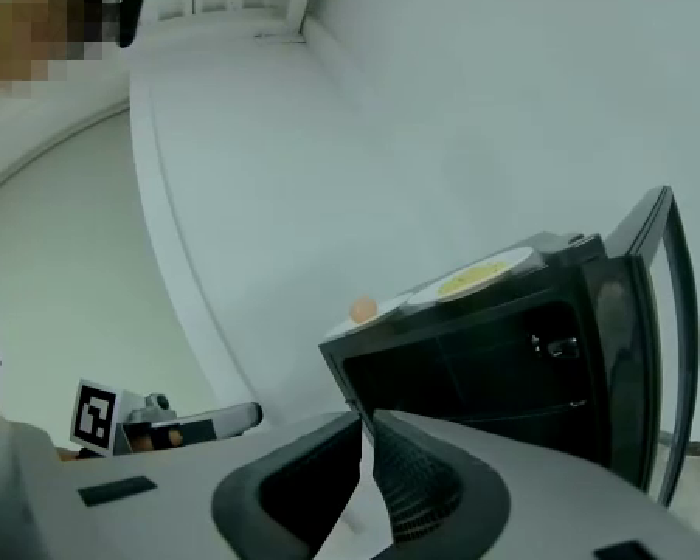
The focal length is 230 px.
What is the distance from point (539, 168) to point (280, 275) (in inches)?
35.40

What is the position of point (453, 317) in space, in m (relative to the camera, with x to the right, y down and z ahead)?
(0.110, 0.039, 0.230)

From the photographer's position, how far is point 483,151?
0.682m

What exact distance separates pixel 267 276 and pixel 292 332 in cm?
20.3

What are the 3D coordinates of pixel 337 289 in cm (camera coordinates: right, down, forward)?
(-4.5, 3.3, 83.4)

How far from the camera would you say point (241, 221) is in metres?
0.783

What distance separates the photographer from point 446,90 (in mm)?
689

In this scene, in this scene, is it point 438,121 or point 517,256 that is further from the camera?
point 438,121

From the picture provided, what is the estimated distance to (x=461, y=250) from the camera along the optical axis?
902mm

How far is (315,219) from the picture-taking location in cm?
87.3

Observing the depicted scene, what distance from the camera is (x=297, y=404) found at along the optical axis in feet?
2.276

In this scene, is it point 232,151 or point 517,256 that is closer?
point 517,256

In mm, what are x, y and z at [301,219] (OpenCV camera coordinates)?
(-178, -224, 854)

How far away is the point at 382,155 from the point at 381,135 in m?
0.096

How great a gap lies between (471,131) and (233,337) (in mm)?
1048

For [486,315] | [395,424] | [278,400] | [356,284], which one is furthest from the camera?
[356,284]

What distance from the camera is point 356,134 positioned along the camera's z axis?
1.036 metres

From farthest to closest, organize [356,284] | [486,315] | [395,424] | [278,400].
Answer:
[356,284] > [278,400] > [486,315] > [395,424]

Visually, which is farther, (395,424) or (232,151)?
(232,151)

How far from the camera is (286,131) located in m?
0.927

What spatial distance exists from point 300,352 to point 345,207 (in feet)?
1.898

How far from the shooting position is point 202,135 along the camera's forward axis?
2.647 ft

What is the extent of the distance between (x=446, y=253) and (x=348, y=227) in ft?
1.416
